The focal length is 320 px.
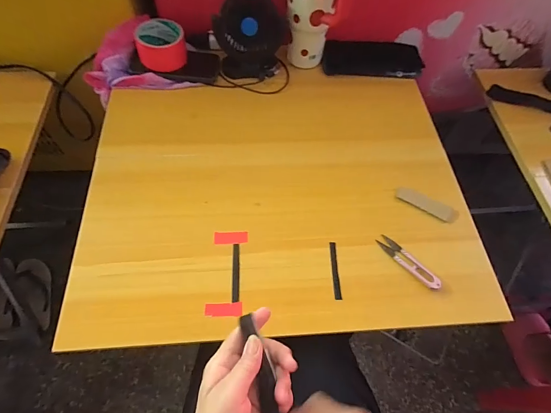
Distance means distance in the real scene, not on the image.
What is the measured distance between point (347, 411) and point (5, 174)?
0.66 metres

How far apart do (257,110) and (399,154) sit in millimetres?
267

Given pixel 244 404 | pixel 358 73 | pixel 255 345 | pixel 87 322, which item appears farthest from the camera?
pixel 358 73

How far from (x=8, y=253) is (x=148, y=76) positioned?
2.520ft

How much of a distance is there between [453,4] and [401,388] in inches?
36.77

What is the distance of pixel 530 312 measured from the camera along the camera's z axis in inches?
37.16

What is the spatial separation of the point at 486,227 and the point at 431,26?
65.6cm

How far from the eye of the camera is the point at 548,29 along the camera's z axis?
0.71 m

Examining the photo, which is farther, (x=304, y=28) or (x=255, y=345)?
(x=304, y=28)

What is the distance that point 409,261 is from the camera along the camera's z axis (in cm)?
45.9

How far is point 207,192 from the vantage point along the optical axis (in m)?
0.51

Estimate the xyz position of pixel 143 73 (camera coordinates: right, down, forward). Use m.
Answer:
(-0.251, -0.253, 0.624)

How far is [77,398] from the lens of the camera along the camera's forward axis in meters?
0.82

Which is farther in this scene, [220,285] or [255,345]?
[220,285]

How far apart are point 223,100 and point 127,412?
32.12 inches

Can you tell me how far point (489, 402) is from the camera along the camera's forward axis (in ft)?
2.93

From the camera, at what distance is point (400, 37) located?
0.71 metres

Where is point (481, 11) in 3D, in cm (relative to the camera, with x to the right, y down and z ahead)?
(41.9, -39.4, 67.7)

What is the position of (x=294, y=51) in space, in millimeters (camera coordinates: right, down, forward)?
(36, -303, 647)

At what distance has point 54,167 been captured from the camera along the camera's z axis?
80.1 cm

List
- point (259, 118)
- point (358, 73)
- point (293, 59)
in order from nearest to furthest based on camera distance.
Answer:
point (259, 118)
point (293, 59)
point (358, 73)

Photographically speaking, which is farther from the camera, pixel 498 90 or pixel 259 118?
pixel 498 90

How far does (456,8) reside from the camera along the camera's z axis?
0.67 metres
